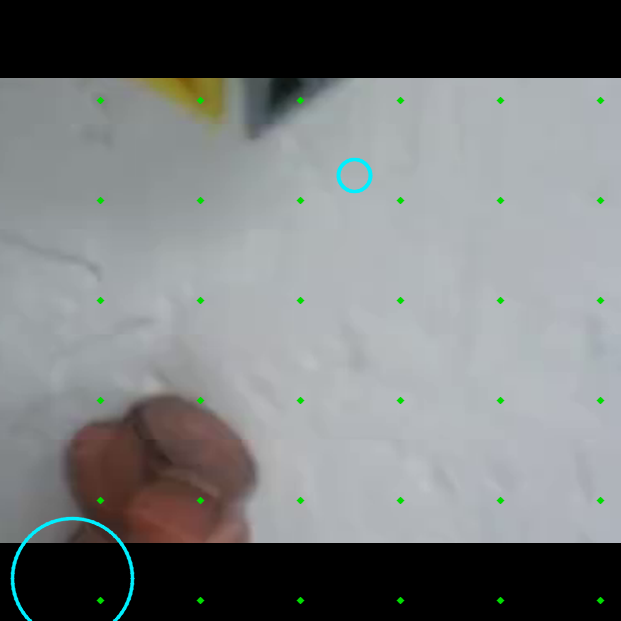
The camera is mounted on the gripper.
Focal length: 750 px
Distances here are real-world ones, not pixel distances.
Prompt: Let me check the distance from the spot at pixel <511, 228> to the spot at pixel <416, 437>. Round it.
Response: approximately 4 cm

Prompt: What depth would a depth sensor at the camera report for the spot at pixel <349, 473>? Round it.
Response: approximately 15 cm

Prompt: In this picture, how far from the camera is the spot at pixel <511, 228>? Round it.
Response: approximately 15 cm

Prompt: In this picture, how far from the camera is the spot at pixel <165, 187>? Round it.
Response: approximately 13 cm

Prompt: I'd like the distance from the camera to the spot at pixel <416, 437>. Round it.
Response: approximately 15 cm

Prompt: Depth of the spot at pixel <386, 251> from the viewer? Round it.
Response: approximately 14 cm

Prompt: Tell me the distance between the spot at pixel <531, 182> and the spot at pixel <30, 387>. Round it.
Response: approximately 10 cm

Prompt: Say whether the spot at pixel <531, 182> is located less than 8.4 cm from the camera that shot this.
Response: no

